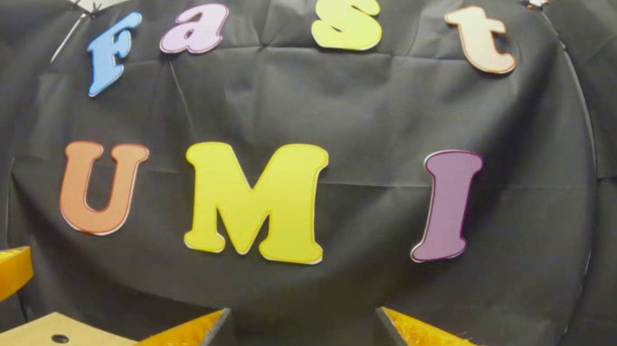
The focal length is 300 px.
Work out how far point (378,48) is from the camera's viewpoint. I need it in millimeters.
765mm or so.
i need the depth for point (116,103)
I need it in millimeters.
Point (116,103) sits about 739mm away.
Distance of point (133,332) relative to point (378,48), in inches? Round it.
That's roughly 47in.
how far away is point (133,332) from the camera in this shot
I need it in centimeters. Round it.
61cm.
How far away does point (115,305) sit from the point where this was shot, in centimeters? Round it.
Maybe 62cm.
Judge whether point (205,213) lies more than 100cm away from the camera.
Nope.
